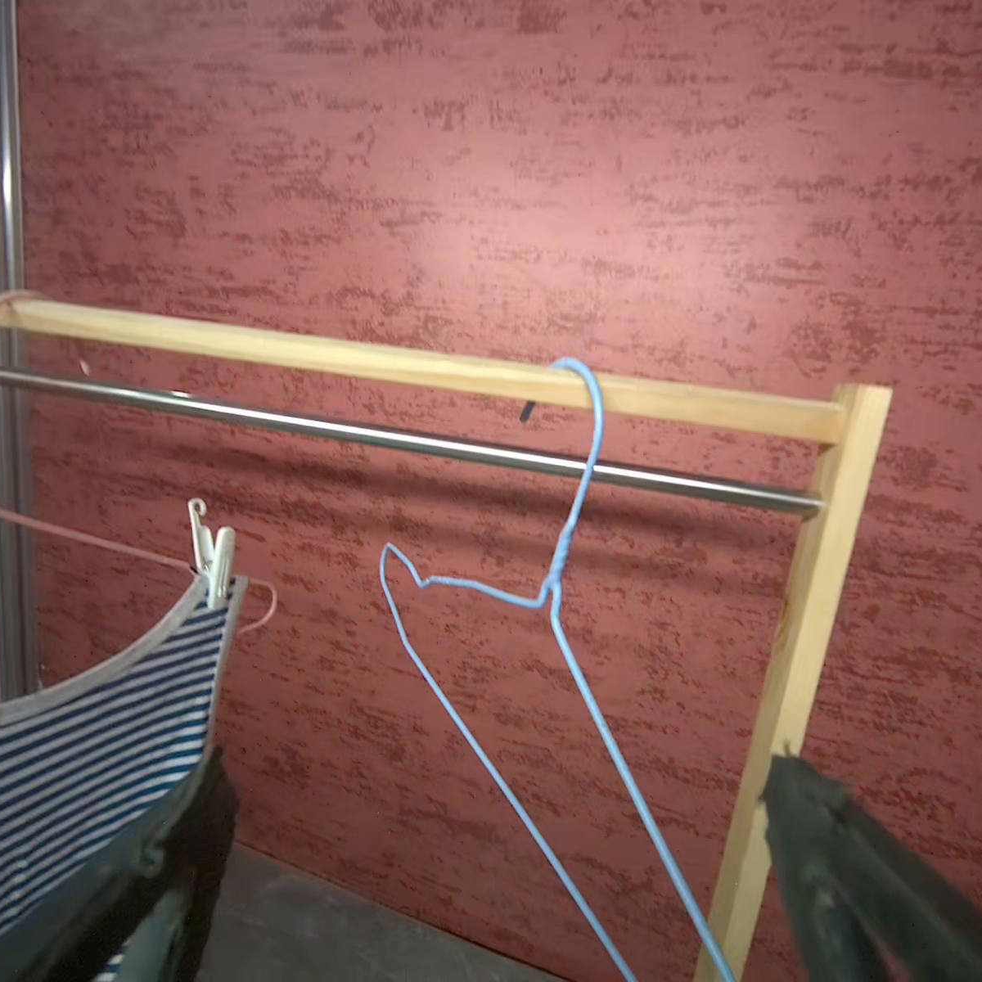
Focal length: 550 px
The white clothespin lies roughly 15 inches from the fingertips.
